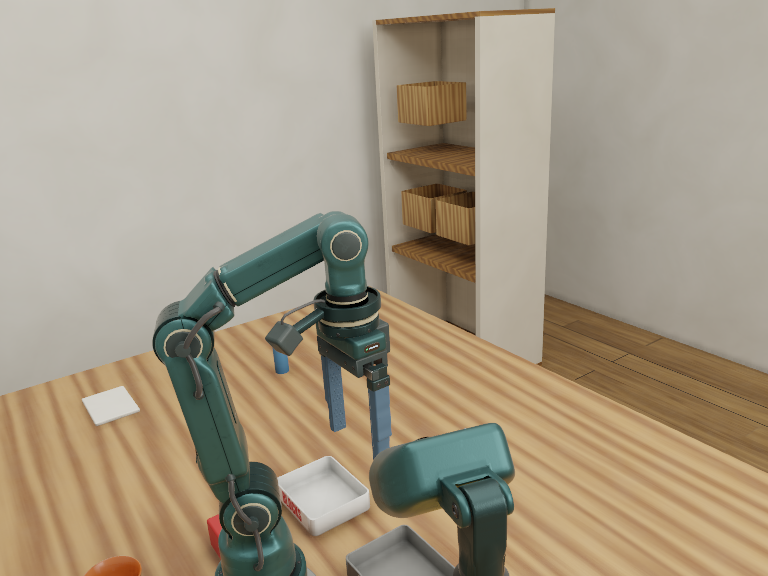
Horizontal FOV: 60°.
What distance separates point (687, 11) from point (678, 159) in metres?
0.627

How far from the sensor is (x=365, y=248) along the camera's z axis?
0.648 metres

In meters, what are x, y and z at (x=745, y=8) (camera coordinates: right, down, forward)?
(1.437, -1.111, 2.620)

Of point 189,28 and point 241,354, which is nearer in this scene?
point 241,354

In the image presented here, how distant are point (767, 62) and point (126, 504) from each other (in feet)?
9.047

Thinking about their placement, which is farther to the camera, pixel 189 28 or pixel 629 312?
pixel 629 312

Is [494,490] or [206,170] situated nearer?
[494,490]

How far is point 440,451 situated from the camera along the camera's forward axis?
0.408 metres

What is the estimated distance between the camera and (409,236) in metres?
3.258

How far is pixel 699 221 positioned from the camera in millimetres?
3003

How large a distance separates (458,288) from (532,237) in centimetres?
68.8

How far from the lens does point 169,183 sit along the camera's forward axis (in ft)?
8.780

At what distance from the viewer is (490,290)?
274.5 cm

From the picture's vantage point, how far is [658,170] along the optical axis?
3.108 metres

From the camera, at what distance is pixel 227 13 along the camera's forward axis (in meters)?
2.629

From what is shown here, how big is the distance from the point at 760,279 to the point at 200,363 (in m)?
2.824

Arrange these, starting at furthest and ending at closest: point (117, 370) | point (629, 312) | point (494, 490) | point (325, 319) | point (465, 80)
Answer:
point (629, 312)
point (465, 80)
point (117, 370)
point (325, 319)
point (494, 490)

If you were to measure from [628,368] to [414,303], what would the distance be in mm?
1074

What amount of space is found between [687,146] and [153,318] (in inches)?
97.12

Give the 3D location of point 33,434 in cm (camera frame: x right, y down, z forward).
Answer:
(-70.6, 29.5, 132.7)

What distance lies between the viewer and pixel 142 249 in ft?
8.807

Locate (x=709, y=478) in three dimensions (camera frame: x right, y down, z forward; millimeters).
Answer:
(539, 315, 1091)

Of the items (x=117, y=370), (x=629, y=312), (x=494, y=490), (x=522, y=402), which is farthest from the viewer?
(x=629, y=312)
